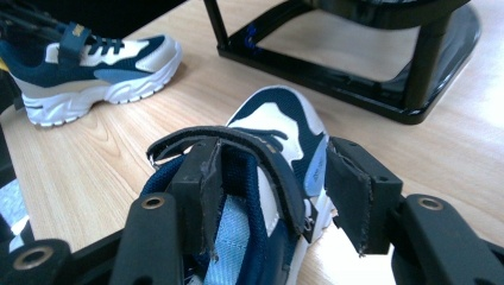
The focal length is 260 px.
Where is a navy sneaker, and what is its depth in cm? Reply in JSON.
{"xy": [88, 69], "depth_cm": 30.9}
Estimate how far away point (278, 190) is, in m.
0.093
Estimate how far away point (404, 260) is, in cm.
6.4
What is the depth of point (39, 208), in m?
0.254
